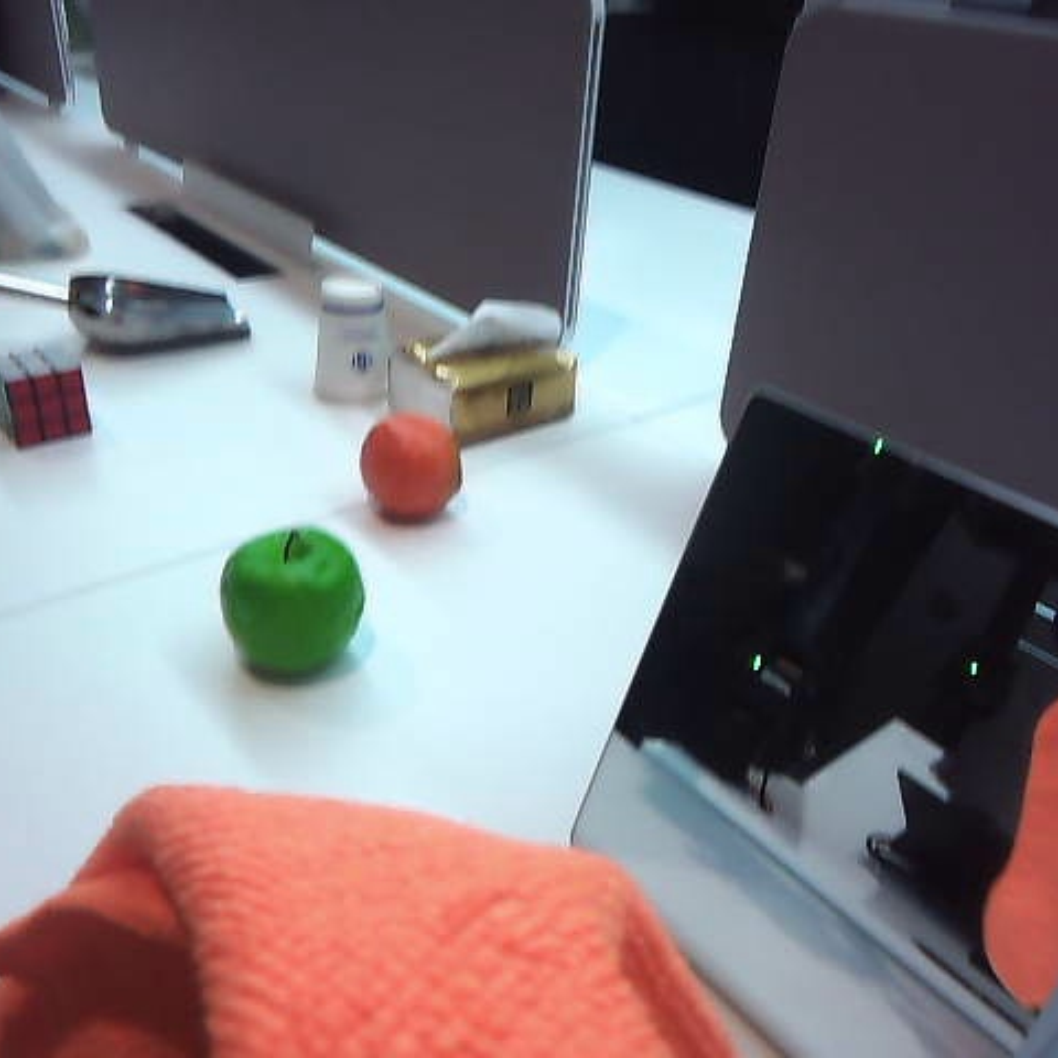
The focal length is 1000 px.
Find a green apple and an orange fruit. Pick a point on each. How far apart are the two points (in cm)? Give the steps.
Green apple: pixel (289, 585), depth ≈ 53.9 cm
Orange fruit: pixel (411, 468), depth ≈ 69.5 cm
Gap in the image plane ≈ 8.7 cm
Depth gap = 69.5 − 53.9 = 15.6 cm
Straight-line distance = √(gap in the image plane² + depth gap²) = √(8.7² + 15.6²) = 17.9 cm
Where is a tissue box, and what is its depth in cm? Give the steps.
Location: (510, 386)
Edge pixels: (388, 391), (573, 394)
Span in the image = √((573 − 388)² + (394 − 391)²) = 185 px
Real span ≈ 16.2 cm
Depth = focal length × real span / span in the image = 1000 × 16.2 / 185 = 87.6 cm
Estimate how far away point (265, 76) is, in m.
1.245
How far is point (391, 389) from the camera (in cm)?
88.1
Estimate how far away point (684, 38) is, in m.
1.911
